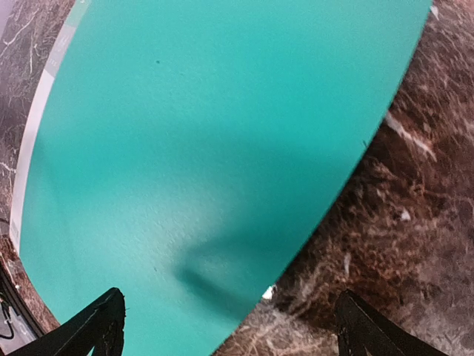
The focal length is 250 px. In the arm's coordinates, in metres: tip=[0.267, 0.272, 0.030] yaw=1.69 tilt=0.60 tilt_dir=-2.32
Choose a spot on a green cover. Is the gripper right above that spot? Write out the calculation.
Green cover: at (206, 127)
Going straight down, the gripper lands at: (240, 298)
Gap right in the image ≈ -0.012 m
Gap up in the image ≈ 0.073 m
Image right, in the arm's axes = (cos(yaw), sin(yaw)) = (cos(1.69), sin(1.69)) = (-0.119, 0.993)
Image up, in the arm's axes = (-sin(yaw), cos(yaw)) = (-0.993, -0.119)
Move = gap right × image right + gap up × image up = -0.012 × (-0.119, 0.993) + 0.073 × (-0.993, -0.119) = (-0.071, -0.021) m
New position = tip + move = (0.267, 0.272) + (-0.071, -0.021) = (0.196, 0.251) m
Distance to move = √((-0.071)² + (-0.021)²) = 0.074 m
Lined up (within 0.02 m)? 0.074 ≥ 0.02, so no
